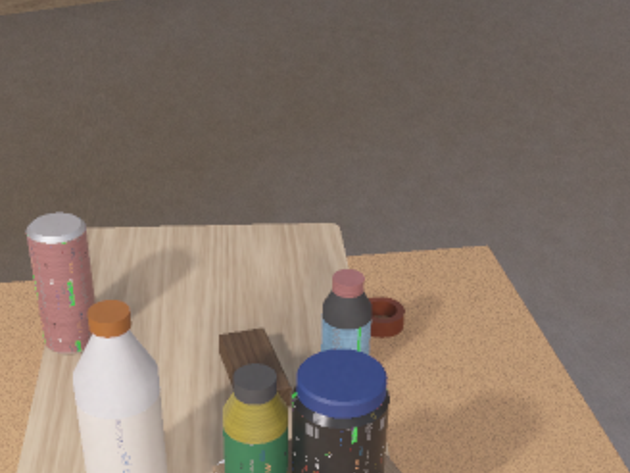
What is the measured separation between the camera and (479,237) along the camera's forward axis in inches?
100.80

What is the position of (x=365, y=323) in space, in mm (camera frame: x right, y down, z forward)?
(48, 83, 941)

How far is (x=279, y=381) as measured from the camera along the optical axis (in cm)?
92.7

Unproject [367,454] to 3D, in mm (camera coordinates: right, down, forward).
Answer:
(37, 155, 701)

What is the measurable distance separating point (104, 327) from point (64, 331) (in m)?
0.27

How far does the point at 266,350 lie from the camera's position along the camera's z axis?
96.8cm

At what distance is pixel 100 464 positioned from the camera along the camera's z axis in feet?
2.54

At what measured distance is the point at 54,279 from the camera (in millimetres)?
949

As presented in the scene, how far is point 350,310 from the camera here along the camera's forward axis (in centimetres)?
92.9

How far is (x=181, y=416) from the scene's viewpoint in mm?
921

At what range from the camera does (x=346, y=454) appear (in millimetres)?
694

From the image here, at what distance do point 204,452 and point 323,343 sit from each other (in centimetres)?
15.9

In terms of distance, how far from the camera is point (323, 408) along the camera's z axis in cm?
67.9

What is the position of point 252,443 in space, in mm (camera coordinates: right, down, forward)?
(-44, 145, 697)
